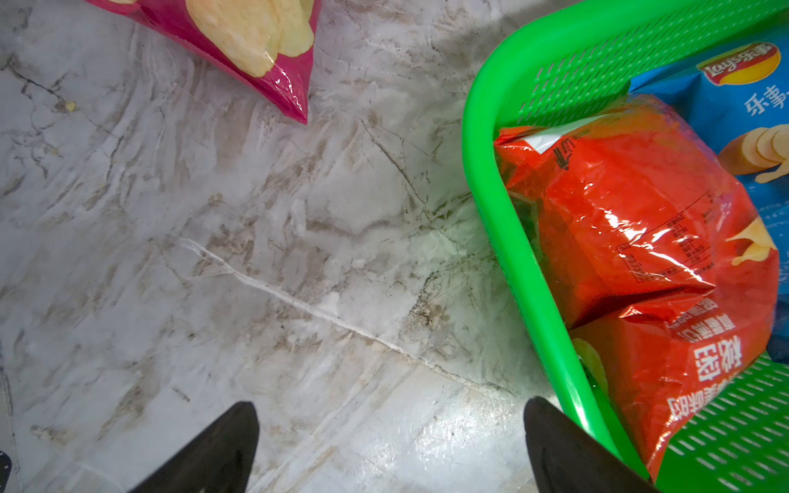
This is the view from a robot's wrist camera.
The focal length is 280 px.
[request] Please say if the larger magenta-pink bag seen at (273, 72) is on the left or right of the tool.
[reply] left
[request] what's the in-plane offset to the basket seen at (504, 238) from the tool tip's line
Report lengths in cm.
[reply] right by 5.6, up by 3.4
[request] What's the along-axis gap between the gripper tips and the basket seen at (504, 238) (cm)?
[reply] 6.2
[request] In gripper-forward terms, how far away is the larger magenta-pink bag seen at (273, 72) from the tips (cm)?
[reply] 16.4
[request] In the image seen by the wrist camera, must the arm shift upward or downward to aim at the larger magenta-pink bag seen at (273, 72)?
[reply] up
